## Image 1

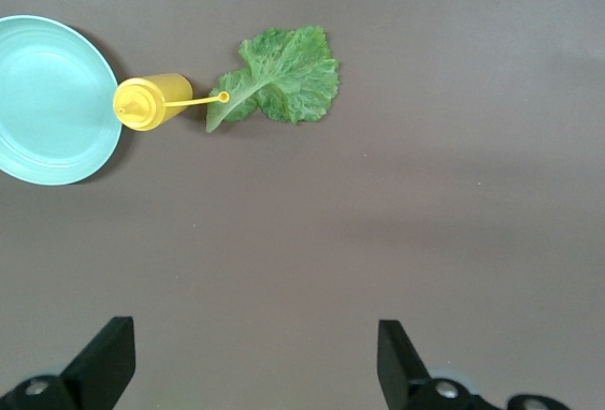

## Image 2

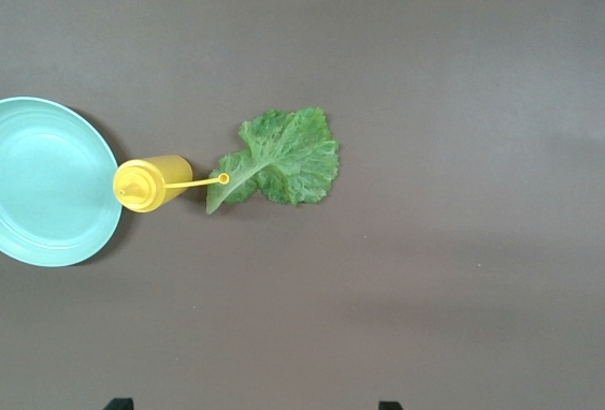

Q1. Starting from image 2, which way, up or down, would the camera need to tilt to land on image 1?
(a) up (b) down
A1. (b)

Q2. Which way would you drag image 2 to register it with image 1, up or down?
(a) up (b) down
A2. (a)

